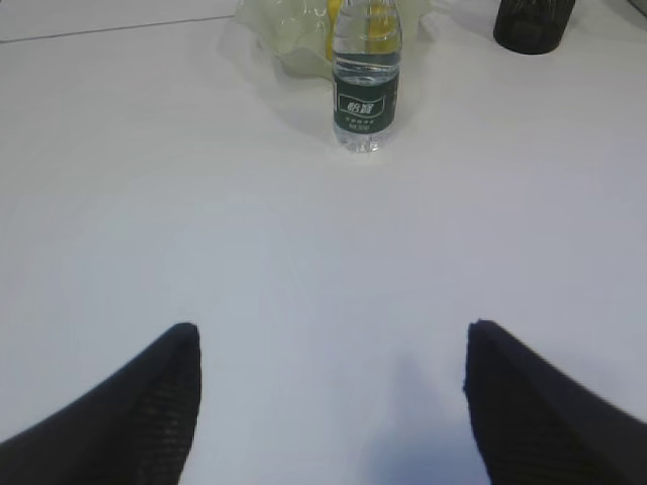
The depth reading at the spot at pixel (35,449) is 3in.
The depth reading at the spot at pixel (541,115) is 21in.
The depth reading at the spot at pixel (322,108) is 21in.
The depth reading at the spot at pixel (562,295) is 15in.
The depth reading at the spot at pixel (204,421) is 13in.
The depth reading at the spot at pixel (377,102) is 17in.
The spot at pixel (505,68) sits 23in from the camera.
